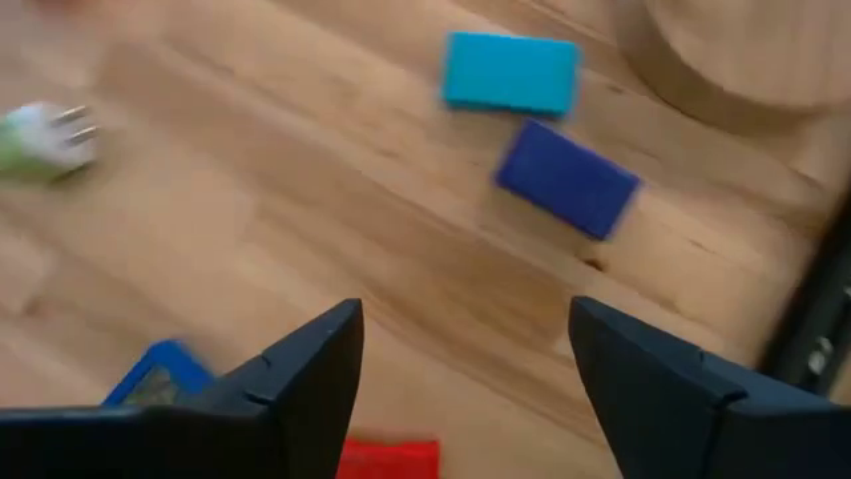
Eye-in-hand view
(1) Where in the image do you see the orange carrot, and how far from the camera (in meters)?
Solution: Not in this picture.
(2) Give a pixel on the teal block, and its distance along the optical axis in meters.
Solution: (512, 71), 0.202m
(3) Find the dark blue block. Give the pixel, then the depth in meters.
Solution: (567, 178), 0.203m
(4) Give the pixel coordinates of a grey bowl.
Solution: Not found.
